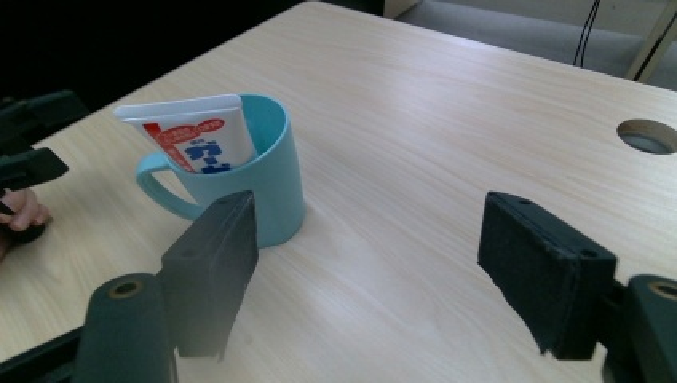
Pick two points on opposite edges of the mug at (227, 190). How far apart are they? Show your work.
Real size ≈ 10.1 cm
Edges: (185, 218), (295, 147)
Size in pixels = sqrt((295 - 185)^2 + (218 - 147)^2) = 131 px
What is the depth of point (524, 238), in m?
0.079
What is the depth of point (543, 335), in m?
0.074
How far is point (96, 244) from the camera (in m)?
0.315
